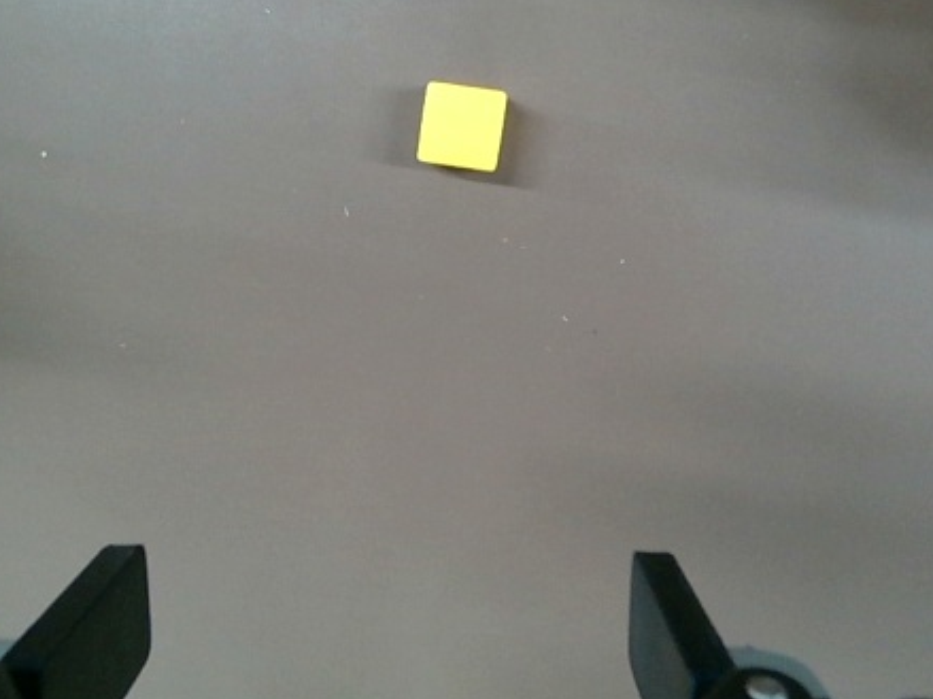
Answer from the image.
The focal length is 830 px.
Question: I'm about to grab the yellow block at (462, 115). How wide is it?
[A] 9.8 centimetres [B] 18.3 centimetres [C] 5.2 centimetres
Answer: [C] 5.2 centimetres

